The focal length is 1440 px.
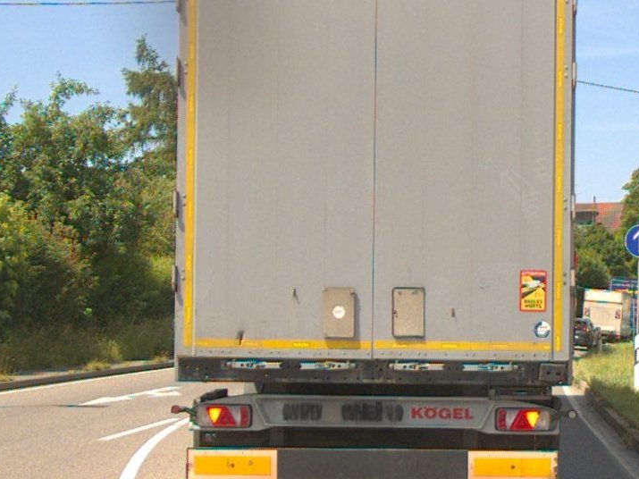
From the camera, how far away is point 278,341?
915cm

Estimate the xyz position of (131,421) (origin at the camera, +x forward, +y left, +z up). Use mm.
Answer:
(18543, 2366, -2201)

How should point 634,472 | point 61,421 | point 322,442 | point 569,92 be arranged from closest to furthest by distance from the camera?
1. point 569,92
2. point 322,442
3. point 634,472
4. point 61,421

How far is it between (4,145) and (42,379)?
1131cm

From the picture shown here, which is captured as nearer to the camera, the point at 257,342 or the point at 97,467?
the point at 257,342

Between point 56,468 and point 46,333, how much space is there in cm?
1776

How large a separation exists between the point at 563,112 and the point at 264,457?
9.29 ft

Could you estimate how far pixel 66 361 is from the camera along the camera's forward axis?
100 feet

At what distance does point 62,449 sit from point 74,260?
57.5 feet

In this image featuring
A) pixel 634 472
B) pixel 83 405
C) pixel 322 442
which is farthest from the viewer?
pixel 83 405

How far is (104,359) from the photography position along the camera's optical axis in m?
32.6

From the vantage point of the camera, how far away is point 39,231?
3040 centimetres

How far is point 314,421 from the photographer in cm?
940

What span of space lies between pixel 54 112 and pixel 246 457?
92.4ft

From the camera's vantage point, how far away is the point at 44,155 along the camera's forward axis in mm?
34259

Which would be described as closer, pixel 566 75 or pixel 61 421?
pixel 566 75

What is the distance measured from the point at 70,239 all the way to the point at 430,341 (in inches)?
1016

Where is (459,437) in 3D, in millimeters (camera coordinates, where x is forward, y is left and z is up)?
(10219, -997, -1343)

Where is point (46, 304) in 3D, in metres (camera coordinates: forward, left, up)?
(30.60, 5.63, -1.29)

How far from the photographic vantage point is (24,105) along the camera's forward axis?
3631 centimetres

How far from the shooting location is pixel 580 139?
9.07 m

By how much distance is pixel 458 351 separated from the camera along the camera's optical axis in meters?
9.23

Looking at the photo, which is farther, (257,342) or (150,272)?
(150,272)
